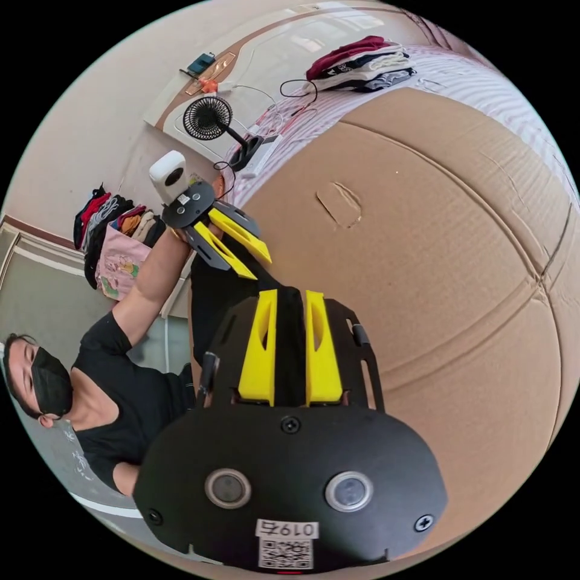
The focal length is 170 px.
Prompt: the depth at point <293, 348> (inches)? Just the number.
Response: 9.8

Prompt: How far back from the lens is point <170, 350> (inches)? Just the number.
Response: 56.8

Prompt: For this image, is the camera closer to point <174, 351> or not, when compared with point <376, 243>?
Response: No

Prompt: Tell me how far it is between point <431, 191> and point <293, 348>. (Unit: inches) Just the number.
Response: 12.6

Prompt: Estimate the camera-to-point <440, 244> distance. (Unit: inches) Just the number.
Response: 6.4

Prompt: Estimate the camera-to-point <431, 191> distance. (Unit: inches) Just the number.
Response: 6.9

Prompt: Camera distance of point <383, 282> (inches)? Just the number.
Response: 8.1

